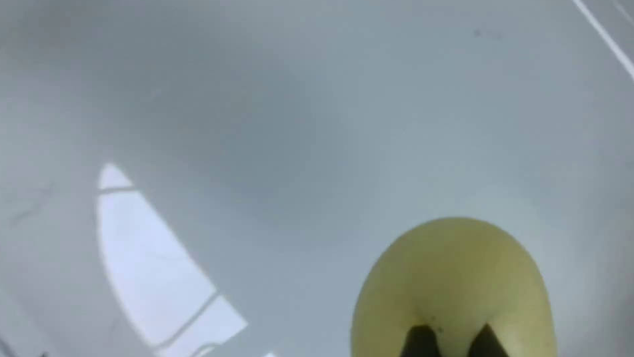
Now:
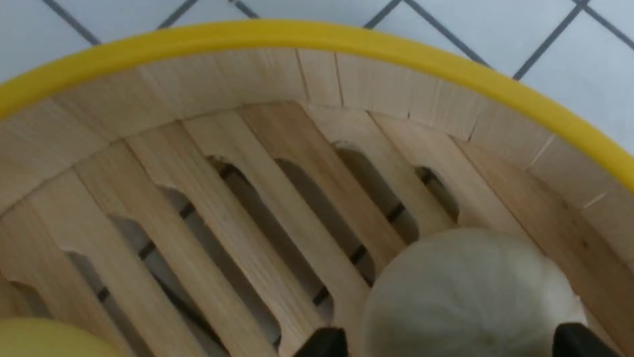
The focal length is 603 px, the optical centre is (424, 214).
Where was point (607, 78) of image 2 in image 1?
out of view
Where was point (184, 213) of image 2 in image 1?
out of view
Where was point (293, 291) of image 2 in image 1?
out of view
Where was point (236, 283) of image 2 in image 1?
out of view
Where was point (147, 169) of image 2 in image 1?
out of view
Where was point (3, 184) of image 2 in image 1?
out of view
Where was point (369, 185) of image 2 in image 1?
out of view
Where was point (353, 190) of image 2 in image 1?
out of view
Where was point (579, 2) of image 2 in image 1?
out of view
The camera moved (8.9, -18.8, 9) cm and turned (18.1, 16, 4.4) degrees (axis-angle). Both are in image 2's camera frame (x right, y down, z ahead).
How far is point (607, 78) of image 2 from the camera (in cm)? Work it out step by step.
In image 1: out of view, so can't triangulate
Estimated depth ≈ 22.4 cm
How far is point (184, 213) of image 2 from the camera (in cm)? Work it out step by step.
In image 1: out of view, so can't triangulate
Estimated depth ≈ 17.5 cm
